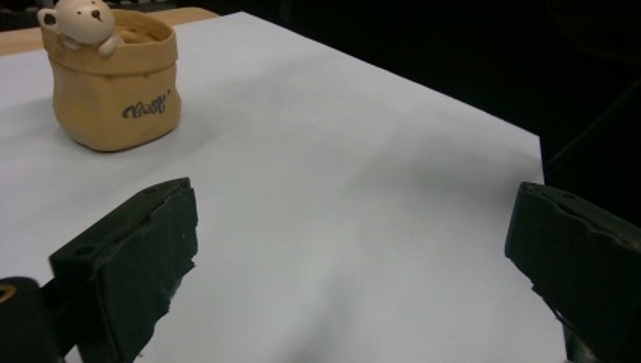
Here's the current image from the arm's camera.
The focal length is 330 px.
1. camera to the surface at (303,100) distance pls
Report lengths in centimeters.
Roughly 36.9 cm.
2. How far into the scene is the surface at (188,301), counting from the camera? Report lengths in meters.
0.171 m or so.
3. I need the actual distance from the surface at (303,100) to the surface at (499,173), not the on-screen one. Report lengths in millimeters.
It's about 228 mm.
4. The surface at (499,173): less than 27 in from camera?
yes
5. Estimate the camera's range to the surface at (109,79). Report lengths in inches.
It's 8.1 in away.
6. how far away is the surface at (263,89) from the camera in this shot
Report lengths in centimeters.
The surface at (263,89) sits about 36.8 cm away.
